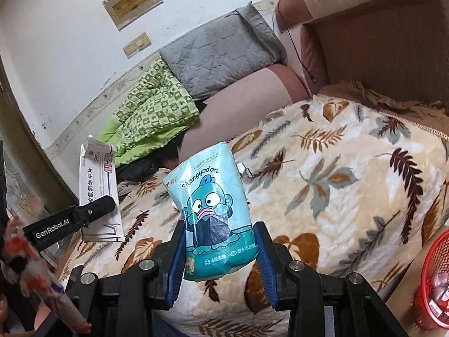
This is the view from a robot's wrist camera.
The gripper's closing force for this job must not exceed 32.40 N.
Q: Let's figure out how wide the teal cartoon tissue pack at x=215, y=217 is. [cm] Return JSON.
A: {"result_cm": 3.7}
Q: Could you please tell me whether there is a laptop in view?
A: No, there is no laptop in view.
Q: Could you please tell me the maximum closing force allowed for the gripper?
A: The maximum closing force allowed is 32.40 N.
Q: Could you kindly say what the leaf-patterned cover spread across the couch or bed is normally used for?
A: It is normally used to cover furniture or keep someone warm.
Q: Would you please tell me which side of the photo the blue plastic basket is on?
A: The basket is red, on the right.
